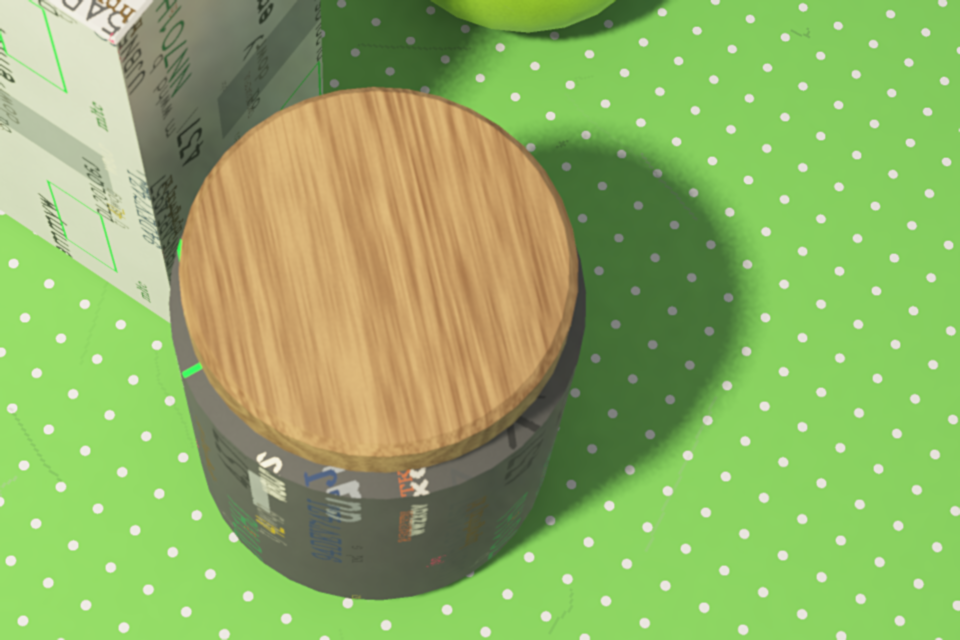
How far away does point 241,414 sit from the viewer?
16.87 inches

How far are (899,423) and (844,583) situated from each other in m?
0.046

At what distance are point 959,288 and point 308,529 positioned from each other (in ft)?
0.650

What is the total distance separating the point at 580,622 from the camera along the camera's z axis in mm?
525

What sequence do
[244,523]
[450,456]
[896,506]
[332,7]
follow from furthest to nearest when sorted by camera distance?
[332,7], [896,506], [244,523], [450,456]

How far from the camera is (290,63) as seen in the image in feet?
1.648

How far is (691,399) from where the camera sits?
0.548m

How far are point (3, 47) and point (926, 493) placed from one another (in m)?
0.255

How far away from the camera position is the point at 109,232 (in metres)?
0.511

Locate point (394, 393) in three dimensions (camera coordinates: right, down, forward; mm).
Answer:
(-17, 15, 422)

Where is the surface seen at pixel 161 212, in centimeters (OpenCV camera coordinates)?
(-7.2, -2.4, 48.2)

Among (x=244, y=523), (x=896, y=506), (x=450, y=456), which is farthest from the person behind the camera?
(x=896, y=506)

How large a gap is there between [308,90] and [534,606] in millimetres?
139

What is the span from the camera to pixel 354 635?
0.521 metres

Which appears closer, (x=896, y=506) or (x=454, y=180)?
(x=454, y=180)

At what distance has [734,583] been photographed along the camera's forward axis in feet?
1.742

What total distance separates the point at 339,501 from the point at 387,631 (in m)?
0.092

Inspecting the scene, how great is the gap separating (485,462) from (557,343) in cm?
3.0

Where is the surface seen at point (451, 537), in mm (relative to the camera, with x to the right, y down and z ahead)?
(-6, 49, 477)

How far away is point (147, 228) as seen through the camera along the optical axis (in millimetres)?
489

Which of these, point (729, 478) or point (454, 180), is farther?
point (729, 478)

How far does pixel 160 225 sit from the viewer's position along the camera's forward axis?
0.486 meters

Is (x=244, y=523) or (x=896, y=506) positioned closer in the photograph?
(x=244, y=523)
